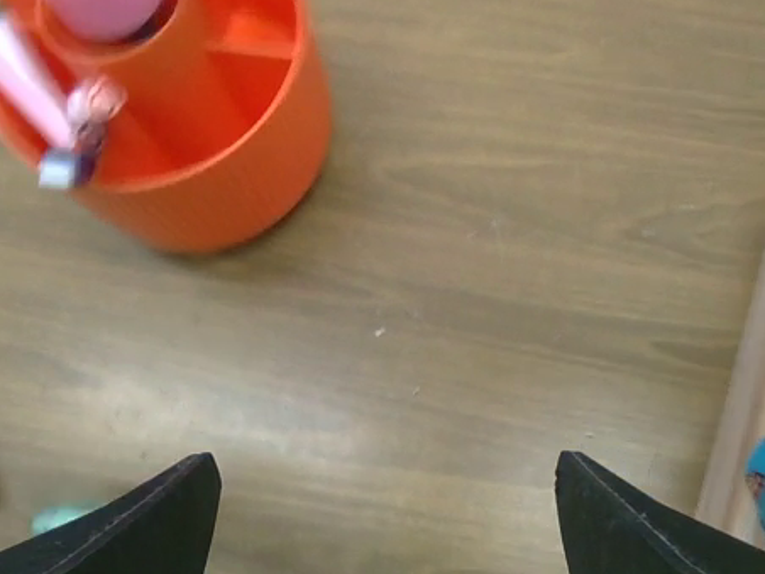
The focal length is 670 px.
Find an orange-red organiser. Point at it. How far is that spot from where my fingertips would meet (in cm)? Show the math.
Where the fingertips would meet: at (383, 469), depth ≈ 14.9 cm
Orange-red organiser: at (197, 71), depth ≈ 29.1 cm
Forward = object depth − fingertip depth = 29.1 − 14.9 = 14.2 cm
Right of the fingertips ≈ -8.8 cm
Down from the fingertips ≈ -15.6 cm
Straight-line distance = √(forward² + right² + down²) = √(14.2² + (-8.8)² + (-15.6)²) = 22.9 cm
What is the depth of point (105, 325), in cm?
36.9
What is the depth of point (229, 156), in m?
0.279
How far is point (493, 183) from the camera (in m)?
0.368
